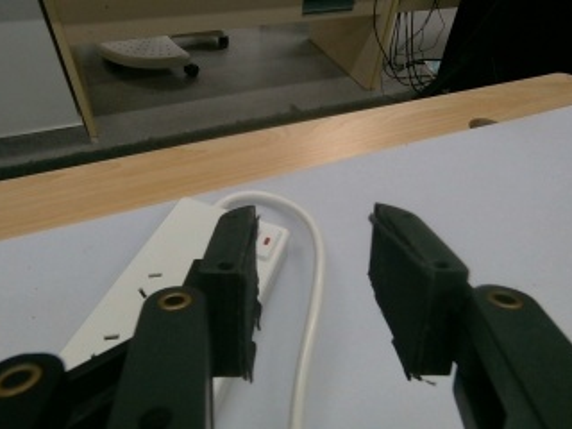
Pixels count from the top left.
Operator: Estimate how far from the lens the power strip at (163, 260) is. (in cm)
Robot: 24.7
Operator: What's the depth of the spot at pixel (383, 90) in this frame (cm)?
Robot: 177.6
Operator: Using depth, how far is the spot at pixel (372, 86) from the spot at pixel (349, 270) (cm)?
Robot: 162.8
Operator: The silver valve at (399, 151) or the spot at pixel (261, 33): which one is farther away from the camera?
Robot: Silver valve not visible
